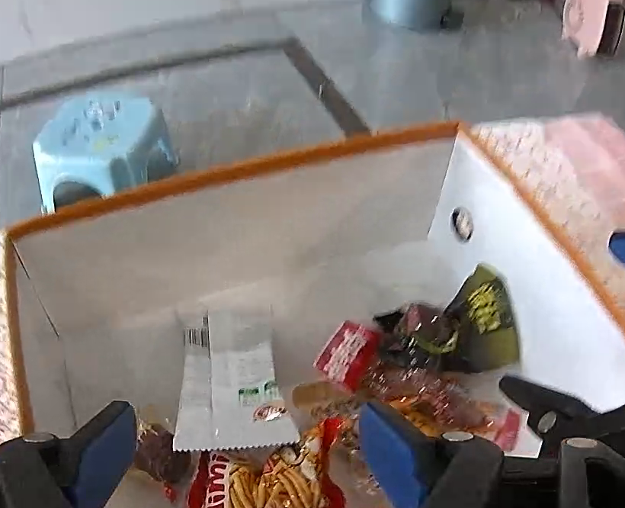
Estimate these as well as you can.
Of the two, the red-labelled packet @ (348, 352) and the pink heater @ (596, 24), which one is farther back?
pink heater
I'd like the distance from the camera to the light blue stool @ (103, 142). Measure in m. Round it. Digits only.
0.90
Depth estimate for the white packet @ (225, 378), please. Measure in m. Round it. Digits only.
0.31
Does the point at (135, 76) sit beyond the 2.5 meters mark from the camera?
Nope
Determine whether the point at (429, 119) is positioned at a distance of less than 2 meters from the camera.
Yep
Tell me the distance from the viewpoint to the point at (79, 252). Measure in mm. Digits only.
307
